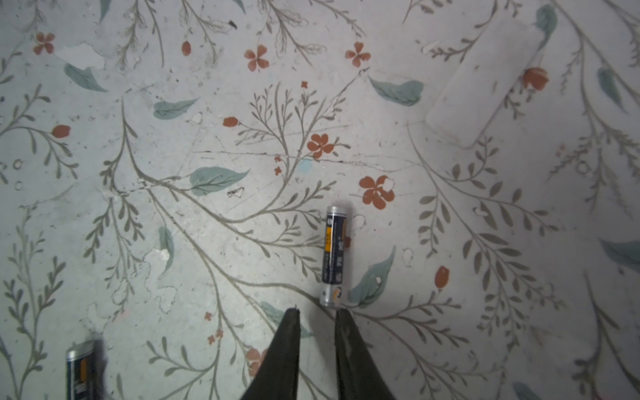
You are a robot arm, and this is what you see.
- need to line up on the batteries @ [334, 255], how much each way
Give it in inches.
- Right: 0.4 inches and up: 0.7 inches
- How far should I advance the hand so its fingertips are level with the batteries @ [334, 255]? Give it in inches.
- 0.8 inches
